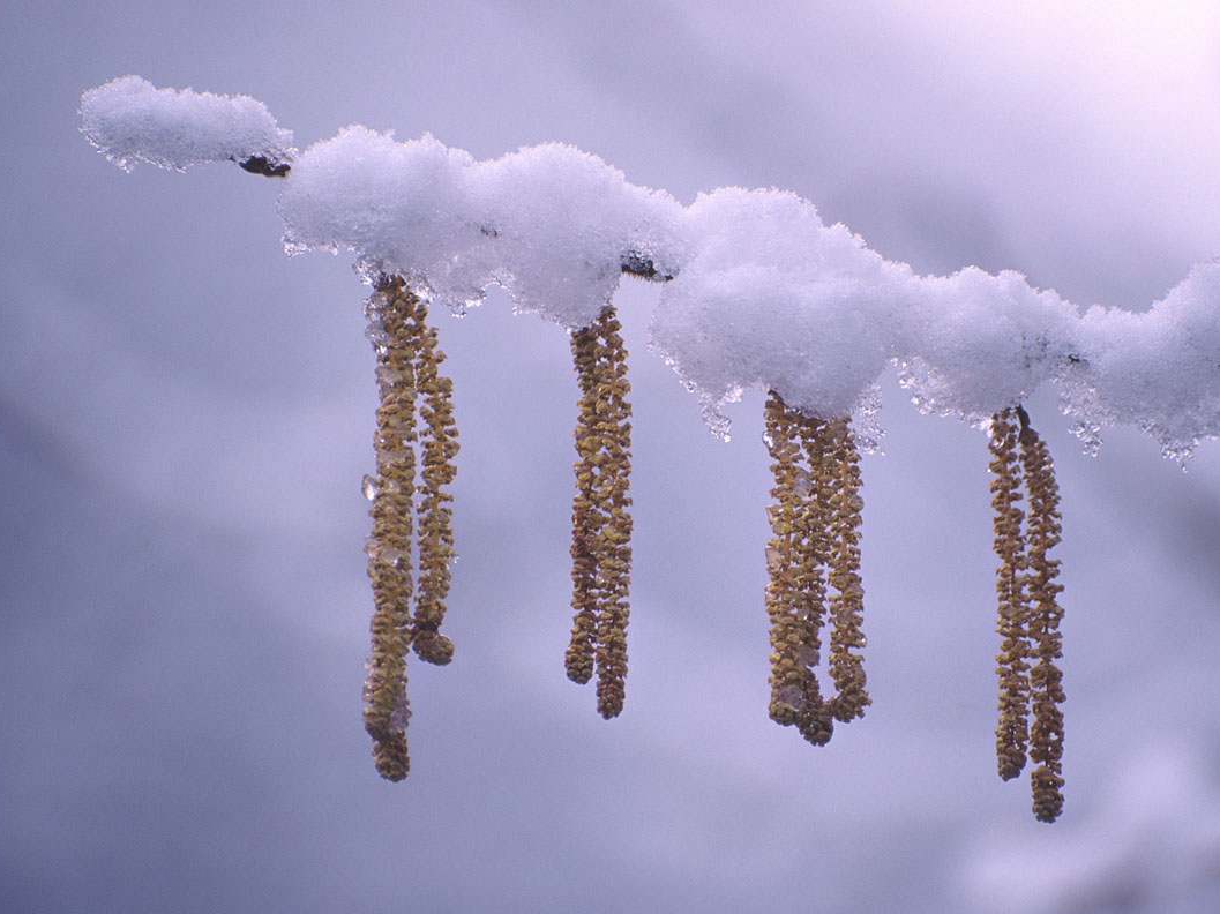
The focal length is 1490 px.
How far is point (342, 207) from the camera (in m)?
0.219
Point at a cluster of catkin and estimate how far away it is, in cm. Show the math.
Position in the image: (404, 514)
Edge pixels: (396, 779), (409, 290)
Apparent size = √((409 − 396)² + (779 − 290)²) = 489 px
Real size ≈ 7.0 cm
Distance from the camera = focal length × real size / apparent size = 1490 × 7.0 / 489 = 21.3 cm
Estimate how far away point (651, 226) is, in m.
0.228
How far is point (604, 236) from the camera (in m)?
0.225
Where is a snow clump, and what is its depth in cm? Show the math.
Position in the image: (178, 125)
Edge pixels: (79, 113), (292, 139)
Apparent size = √((292 − 79)² + (139 − 113)²) = 215 px
Real size ≈ 3.1 cm
Distance from the camera = focal length × real size / apparent size = 1490 × 3.1 / 215 = 21.5 cm
